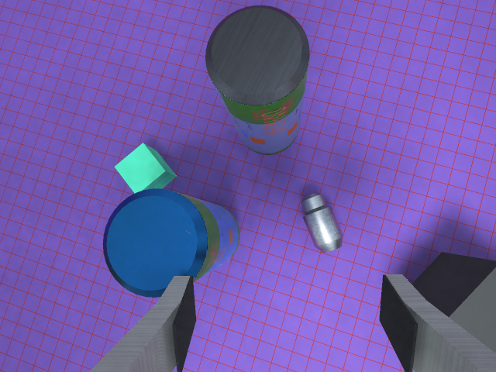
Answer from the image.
Query: Find: distance between gripper tips and the cube at x=145, y=170. Measure in mm. A rough figure will do.
Result: 169
Query: Euclidean distance, fingertips → the block at x=463, y=293 (mm)? A rough figure will do.
Result: 121
Query: Which way, and how far, should the hand shift sideways to be centered on the plug (mm)? A rough figure will do. Positive means right.
Result: 35
Query: For a straight-on approach to the can at x=260, y=74, what lateral and vertical repositioning does the gripper need first (mm)? A rough figure will do. Positive means right and up.
Result: (-13, 99)
Query: Which way, and how far, should the hand shift sideways to be centered on the can at x=167, y=239 (mm)? A rough figure will do. Use signs: + is right.
Result: -57
Query: The distance from the gripper fingertips to the surface at x=256, y=273 is what (mm)? A rough figure will do.
Result: 135
Query: how far ahead of the gripper tips is the can at x=260, y=74 along its axis
Measure in mm. A rough figure will do.
Result: 39
